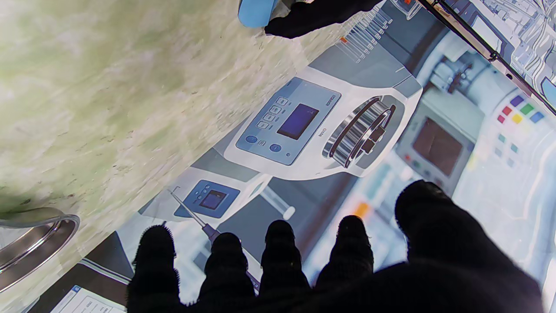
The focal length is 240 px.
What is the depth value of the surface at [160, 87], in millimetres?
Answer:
230 millimetres
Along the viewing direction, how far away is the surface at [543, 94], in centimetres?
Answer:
119.7 centimetres
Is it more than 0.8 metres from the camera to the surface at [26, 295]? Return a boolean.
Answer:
False
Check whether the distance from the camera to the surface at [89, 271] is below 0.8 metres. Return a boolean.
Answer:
True
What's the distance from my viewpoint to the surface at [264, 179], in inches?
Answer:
24.6 inches
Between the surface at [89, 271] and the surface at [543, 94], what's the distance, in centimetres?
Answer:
198.6 centimetres
